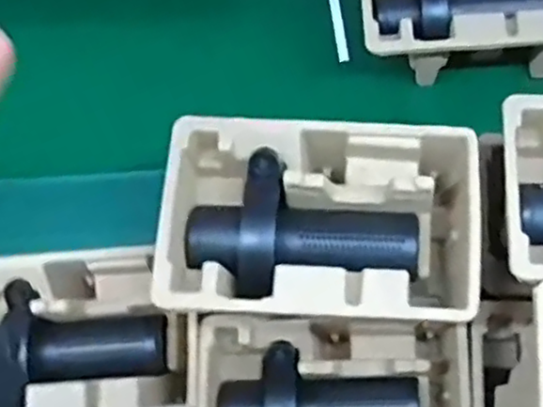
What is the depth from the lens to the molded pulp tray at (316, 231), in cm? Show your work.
Edges: (160, 213), (480, 225)
Actual span across the view ≈ 24.8 cm
Apparent span = sqrt((480 - 160)^2 + (225 - 213)^2) = 320 px
Focal length ≈ 690 px
Distance from the camera = focal length * actual span / apparent span = 690 * 24.8 / 320 = 53.5 cm
